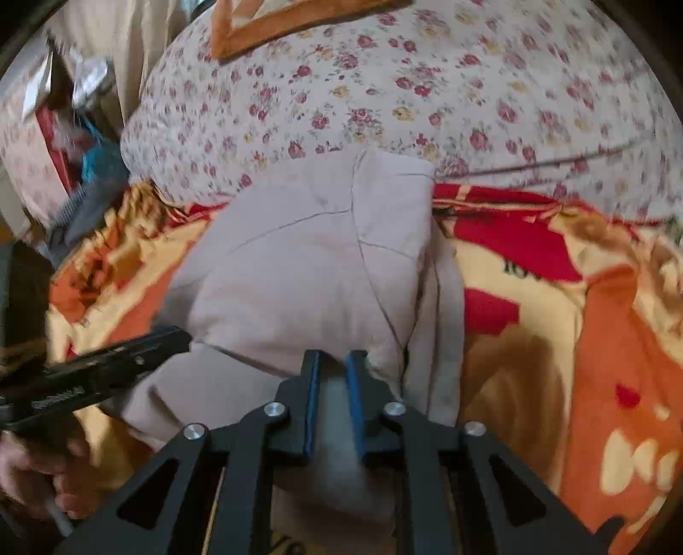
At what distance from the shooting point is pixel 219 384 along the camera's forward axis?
108 millimetres

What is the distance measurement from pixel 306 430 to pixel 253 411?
1.8 cm

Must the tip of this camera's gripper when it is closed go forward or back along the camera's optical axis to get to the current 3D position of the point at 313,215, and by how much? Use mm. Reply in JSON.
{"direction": "forward", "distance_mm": 32}

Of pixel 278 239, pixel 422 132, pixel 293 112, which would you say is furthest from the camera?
pixel 293 112

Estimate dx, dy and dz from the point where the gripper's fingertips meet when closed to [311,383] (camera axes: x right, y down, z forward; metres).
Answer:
(-0.008, -0.002, -0.034)

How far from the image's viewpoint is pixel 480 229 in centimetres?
21.7

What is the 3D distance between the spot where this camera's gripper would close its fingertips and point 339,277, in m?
0.043

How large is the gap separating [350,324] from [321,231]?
61mm

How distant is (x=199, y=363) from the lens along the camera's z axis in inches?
4.55

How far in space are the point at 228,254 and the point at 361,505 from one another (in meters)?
0.164

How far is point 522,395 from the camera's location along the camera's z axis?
104 mm

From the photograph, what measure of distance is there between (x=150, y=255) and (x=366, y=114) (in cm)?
44.5

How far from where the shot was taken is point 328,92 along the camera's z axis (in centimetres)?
30.6

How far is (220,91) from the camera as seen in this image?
1.240 ft

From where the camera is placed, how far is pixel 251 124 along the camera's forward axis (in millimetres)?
374

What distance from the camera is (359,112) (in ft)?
0.967

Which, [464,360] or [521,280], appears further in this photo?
[521,280]

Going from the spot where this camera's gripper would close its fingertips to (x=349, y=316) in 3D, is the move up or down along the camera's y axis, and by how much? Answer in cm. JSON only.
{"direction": "up", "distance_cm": 2.5}

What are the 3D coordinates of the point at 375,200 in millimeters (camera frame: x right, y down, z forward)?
(28, -57, 155)

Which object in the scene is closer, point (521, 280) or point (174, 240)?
point (521, 280)

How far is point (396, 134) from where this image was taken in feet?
0.933

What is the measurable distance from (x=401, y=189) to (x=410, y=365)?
10.8 centimetres

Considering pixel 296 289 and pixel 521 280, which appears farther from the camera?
pixel 521 280

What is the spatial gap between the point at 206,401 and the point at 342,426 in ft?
0.206

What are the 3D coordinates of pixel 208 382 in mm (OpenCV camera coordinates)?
(-57, 43, 108)

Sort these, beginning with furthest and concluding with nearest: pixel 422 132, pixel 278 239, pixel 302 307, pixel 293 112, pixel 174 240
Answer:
pixel 174 240
pixel 293 112
pixel 422 132
pixel 278 239
pixel 302 307

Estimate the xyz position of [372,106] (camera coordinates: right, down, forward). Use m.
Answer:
(0.057, -0.249, 0.285)
